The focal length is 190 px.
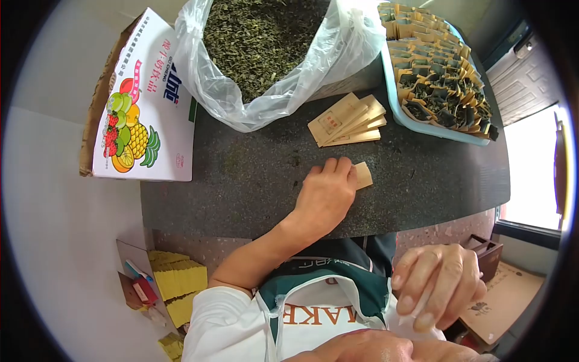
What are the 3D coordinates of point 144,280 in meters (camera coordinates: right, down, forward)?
(-0.973, 0.734, 0.813)

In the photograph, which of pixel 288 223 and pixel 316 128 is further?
pixel 316 128

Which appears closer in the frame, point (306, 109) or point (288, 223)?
point (288, 223)

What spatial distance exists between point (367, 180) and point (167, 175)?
38.3 cm

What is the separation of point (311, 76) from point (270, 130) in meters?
0.17

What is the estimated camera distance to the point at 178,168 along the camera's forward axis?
0.35 m

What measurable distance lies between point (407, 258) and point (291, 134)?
0.950 ft

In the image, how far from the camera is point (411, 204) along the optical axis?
295mm

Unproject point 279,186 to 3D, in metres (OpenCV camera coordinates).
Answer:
(-0.014, 0.025, 0.351)

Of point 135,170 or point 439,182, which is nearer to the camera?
point 135,170

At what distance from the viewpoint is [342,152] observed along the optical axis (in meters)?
0.33

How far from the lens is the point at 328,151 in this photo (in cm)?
33.6

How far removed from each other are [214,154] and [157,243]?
1.62 metres

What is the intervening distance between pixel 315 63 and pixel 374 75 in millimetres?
149

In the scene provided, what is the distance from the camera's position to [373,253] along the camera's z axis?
15.20 inches

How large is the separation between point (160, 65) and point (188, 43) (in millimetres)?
106

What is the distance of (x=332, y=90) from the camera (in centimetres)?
28.0

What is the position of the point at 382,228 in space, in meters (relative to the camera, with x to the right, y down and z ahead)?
(0.181, 0.103, 0.305)

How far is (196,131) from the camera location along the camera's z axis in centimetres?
40.4

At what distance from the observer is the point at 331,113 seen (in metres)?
0.33

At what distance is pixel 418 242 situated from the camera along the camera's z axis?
902mm
